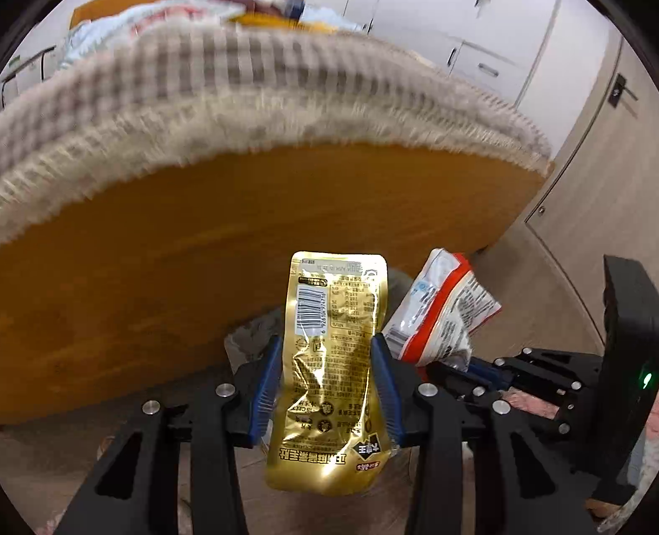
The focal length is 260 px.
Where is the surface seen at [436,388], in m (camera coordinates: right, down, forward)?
(0.036, 0.040, 0.073)

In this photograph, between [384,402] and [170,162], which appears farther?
[170,162]

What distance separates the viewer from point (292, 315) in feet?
0.431

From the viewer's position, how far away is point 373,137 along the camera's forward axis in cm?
15.8

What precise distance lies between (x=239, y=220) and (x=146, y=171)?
74 mm

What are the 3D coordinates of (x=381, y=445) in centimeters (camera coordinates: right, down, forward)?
(2.2, 7.5, 8.8)

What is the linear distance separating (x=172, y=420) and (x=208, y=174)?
4.63 inches

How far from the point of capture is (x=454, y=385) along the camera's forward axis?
0.132 m

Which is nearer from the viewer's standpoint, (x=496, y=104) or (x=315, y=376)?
(x=315, y=376)

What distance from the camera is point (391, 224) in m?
0.274

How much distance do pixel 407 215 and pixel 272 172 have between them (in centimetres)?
17.8

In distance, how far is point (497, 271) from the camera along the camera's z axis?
0.772 m

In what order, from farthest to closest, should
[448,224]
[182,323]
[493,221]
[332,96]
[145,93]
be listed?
1. [493,221]
2. [448,224]
3. [182,323]
4. [332,96]
5. [145,93]

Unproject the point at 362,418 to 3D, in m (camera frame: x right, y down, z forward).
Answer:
(0.015, 0.065, 0.097)

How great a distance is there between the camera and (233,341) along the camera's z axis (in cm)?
26.6

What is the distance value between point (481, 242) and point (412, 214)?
0.490 m

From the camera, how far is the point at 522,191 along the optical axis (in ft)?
1.458

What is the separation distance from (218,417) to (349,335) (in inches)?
3.12

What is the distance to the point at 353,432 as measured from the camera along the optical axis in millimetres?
93

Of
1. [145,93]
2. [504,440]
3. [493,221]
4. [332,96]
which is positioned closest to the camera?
[504,440]

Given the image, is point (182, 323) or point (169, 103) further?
point (182, 323)

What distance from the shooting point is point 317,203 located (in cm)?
18.8

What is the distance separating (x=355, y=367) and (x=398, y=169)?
16.1 centimetres
